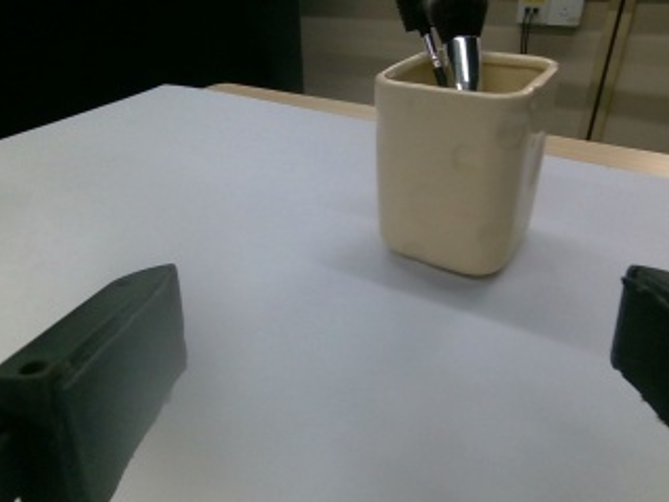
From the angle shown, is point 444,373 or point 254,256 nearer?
point 444,373

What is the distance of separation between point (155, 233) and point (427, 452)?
246 millimetres

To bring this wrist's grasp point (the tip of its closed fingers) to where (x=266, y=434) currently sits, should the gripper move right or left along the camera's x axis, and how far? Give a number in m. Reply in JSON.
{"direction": "left", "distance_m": 0.043}

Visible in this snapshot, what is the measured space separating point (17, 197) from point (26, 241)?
0.287 ft

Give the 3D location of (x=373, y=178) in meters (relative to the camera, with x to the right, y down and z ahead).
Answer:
(0.033, -0.060, 0.379)

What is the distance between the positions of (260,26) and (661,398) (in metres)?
1.396

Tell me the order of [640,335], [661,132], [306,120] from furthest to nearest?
[661,132], [306,120], [640,335]

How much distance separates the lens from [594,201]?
0.323 metres

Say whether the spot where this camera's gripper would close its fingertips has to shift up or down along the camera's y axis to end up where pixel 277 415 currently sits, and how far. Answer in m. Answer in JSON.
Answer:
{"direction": "down", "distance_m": 0.066}

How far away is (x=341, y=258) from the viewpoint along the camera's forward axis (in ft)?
0.956

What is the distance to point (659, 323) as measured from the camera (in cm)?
7.6

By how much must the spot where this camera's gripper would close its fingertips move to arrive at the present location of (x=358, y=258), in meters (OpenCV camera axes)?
(0.001, -0.002, 0.178)

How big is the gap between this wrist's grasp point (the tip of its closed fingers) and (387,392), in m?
0.111

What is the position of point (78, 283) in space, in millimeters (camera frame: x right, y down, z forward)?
(-161, 20, 293)

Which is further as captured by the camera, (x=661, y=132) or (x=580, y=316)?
(x=661, y=132)

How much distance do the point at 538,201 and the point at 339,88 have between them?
1572 millimetres

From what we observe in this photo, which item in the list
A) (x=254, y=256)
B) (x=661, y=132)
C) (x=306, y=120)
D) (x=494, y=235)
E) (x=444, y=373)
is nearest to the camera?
(x=444, y=373)

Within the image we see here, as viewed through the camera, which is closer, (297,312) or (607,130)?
(297,312)

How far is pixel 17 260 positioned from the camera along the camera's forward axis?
32.1 cm

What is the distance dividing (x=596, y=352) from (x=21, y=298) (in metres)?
0.326

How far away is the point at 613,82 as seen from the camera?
1258 millimetres

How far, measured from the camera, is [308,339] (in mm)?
237

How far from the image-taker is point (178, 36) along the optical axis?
1.108 meters

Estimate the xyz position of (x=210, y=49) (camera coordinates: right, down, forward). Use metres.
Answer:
(-0.320, -0.522, 1.186)

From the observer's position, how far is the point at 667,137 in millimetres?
1250

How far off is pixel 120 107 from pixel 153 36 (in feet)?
1.887

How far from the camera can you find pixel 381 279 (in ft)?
0.890
